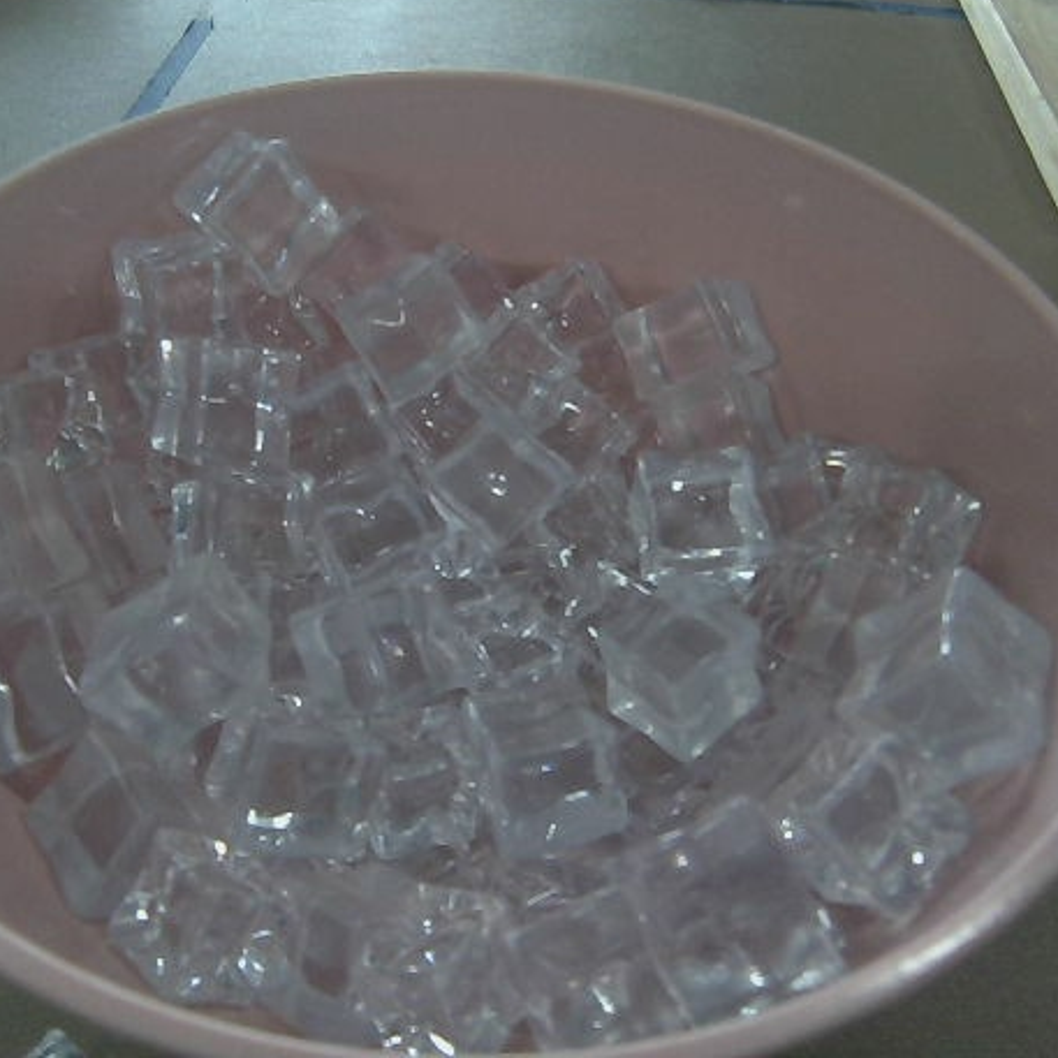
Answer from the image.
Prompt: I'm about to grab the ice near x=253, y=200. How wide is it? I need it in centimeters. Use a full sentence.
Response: For the ice near x=253, y=200, the width is 3.0 centimeters.

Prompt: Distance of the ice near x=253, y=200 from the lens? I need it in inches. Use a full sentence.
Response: The depth of the ice near x=253, y=200 is 8.9 inches.

